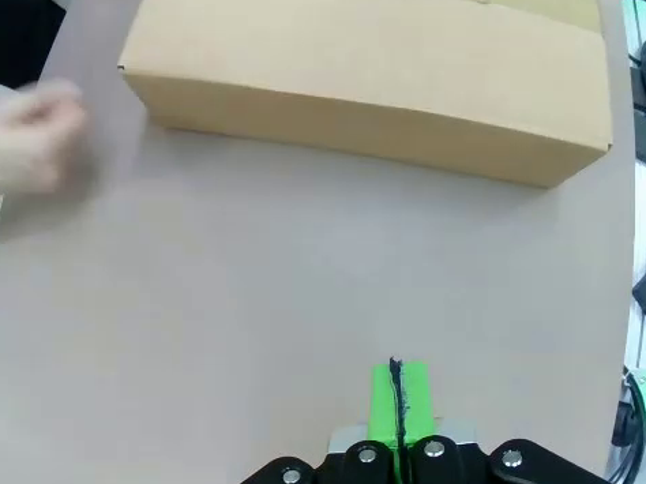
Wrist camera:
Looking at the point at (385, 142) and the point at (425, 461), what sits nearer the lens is the point at (425, 461).
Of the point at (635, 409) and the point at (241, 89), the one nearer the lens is the point at (241, 89).
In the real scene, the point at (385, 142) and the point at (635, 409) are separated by 43.6 centimeters, point to point.
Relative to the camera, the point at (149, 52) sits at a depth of 31.3 centimeters.
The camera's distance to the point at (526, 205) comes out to 40.1 centimeters.
